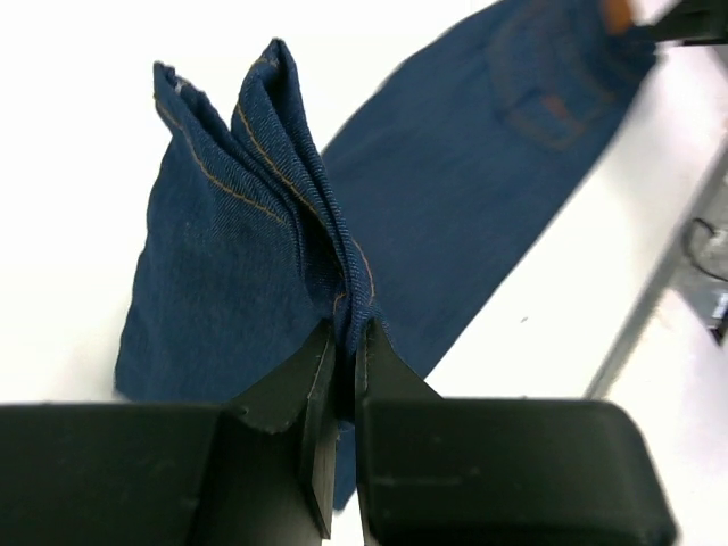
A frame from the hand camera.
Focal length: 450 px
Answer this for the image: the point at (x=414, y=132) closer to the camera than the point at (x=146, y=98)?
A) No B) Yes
A)
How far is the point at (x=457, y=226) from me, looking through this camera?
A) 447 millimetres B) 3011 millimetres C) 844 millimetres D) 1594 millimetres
A)
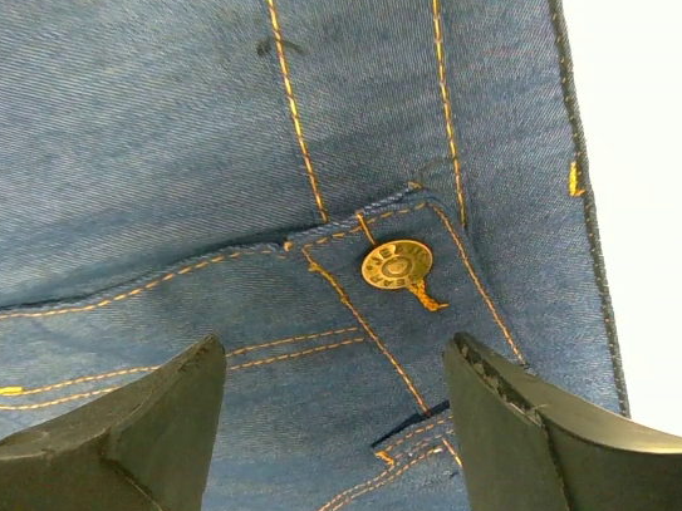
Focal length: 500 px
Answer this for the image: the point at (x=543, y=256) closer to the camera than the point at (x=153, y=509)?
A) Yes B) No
B)
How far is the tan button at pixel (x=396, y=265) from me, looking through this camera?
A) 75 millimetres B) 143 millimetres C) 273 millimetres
B)
